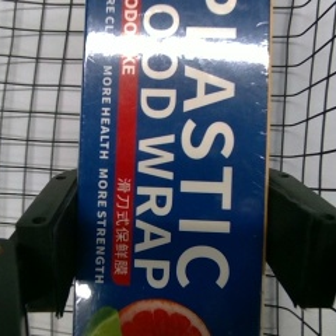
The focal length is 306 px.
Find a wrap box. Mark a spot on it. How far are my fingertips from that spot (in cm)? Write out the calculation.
Where the fingertips would meet: at (167, 185), depth ≈ 11.2 cm
Wrap box: at (177, 161), depth ≈ 7.2 cm
Forward = object depth - fingertip depth = 7.2 - 11.2 = -4.0 cm
Right of the fingertips ≈ -0.1 cm
Down from the fingertips ≈ -0.8 cm
Straight-line distance = sqrt(forward^2 + right^2 + down^2) = sqrt((-4.0)^2 + (-0.1)^2 + (-0.8)^2) = 4.1 cm
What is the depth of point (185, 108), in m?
0.072
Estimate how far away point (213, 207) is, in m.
0.072
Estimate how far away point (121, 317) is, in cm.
7.3
